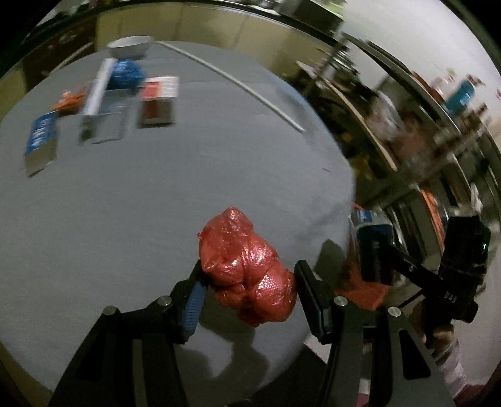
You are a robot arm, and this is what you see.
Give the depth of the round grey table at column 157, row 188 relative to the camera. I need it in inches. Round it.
It's about 8 inches away.

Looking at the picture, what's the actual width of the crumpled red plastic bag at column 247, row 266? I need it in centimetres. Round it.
That'd be about 4 centimetres.

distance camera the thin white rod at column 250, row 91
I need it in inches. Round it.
I'd estimate 14 inches.

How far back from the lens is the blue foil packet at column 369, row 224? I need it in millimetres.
Maybe 161 millimetres.

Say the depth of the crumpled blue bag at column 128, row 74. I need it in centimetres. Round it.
It's 21 centimetres away.

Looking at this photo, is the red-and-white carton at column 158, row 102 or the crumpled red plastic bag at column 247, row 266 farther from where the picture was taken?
I'd go with the red-and-white carton.

